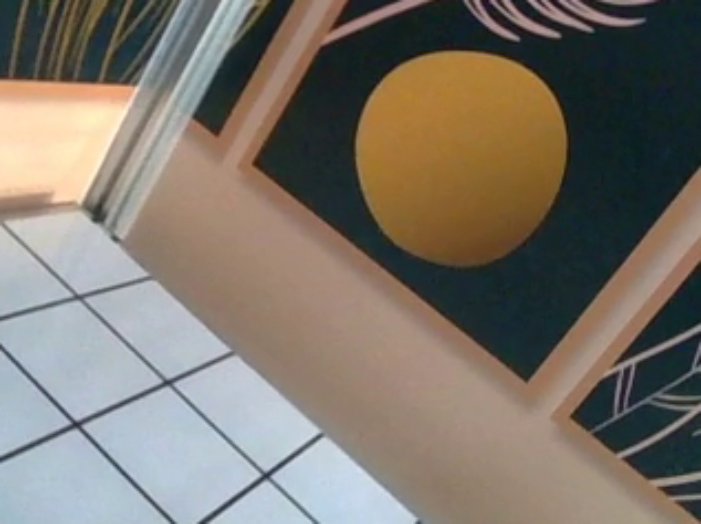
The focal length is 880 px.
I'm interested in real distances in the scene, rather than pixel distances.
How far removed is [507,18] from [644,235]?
0.197 meters

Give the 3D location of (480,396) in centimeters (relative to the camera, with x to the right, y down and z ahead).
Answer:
(10.8, 11.2, 74.0)

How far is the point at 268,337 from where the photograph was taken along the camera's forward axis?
815 millimetres

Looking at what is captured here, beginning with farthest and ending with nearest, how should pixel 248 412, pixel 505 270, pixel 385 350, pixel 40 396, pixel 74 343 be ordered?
pixel 385 350, pixel 505 270, pixel 248 412, pixel 74 343, pixel 40 396

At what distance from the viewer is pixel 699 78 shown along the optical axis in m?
0.637

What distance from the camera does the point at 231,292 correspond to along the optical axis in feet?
2.702

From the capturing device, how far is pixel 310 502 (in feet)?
2.051

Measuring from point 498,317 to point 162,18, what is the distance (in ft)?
1.260

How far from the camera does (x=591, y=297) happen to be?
2.277 feet

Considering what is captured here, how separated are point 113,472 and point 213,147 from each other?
359mm

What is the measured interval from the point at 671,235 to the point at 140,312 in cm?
41.3

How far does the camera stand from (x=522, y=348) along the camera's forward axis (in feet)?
2.370

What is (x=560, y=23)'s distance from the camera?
67.0 centimetres

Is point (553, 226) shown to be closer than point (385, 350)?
Yes

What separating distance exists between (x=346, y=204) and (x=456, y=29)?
175mm

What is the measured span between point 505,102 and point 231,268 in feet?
0.973

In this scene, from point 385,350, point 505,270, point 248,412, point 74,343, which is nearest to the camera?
point 74,343

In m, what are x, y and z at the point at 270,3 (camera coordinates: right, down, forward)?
(-0.071, -0.229, 0.763)

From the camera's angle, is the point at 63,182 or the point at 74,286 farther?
the point at 63,182

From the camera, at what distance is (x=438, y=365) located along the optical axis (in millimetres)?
750

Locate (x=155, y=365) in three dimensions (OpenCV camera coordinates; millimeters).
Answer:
(-146, 78, 654)

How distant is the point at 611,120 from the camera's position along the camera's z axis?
66.6cm
